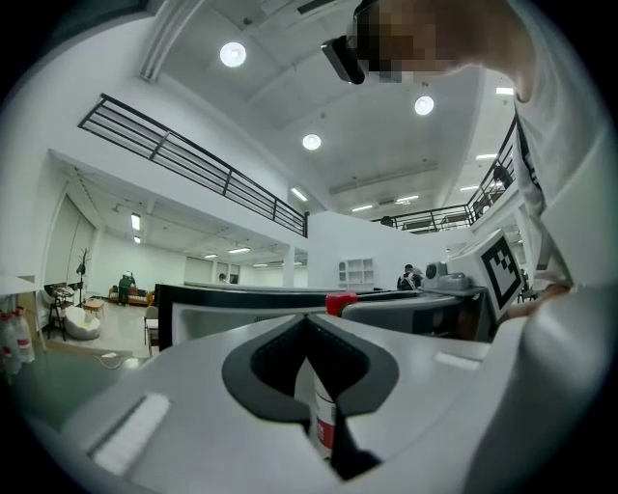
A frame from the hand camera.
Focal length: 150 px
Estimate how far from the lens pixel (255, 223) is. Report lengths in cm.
About 328.5 cm.
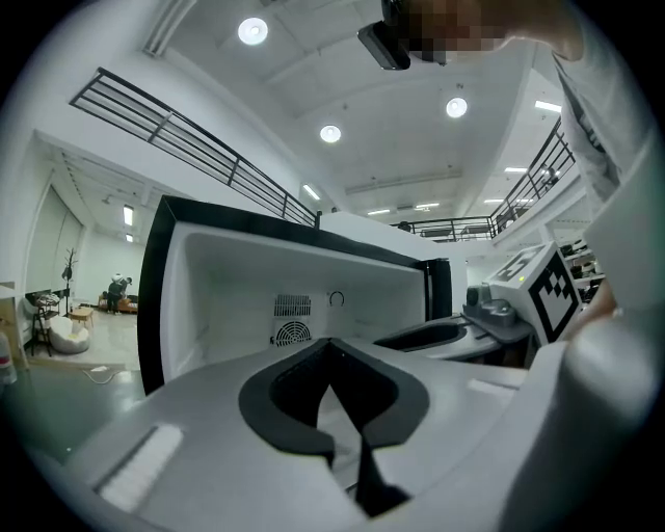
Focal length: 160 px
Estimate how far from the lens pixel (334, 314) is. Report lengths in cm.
About 41.0 cm.
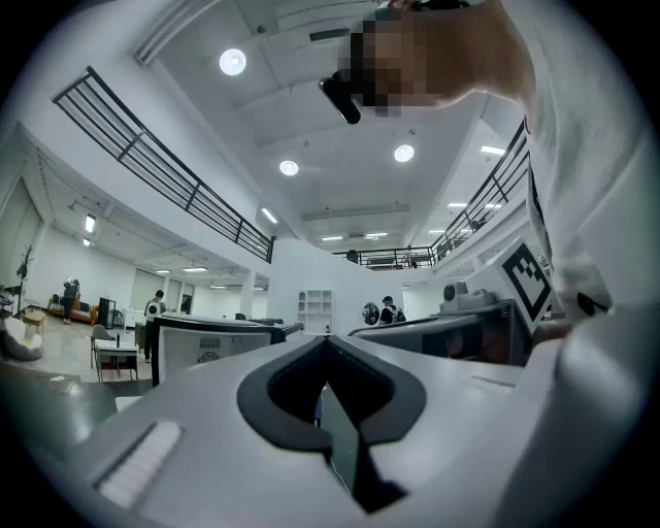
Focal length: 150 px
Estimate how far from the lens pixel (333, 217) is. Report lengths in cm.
About 762.2 cm.
